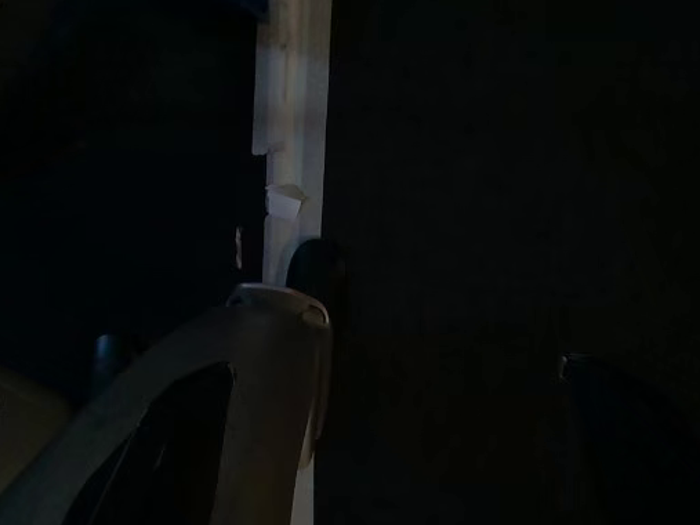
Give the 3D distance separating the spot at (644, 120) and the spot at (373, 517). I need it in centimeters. approx 51.0 centimeters
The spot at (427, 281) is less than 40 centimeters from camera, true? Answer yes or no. No.
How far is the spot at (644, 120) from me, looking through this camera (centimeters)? About 58.5 centimeters from the camera.
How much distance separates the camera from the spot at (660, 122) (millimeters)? 584 millimeters.
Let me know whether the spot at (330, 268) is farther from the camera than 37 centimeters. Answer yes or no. Yes.
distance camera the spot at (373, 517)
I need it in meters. That's 0.603 meters.
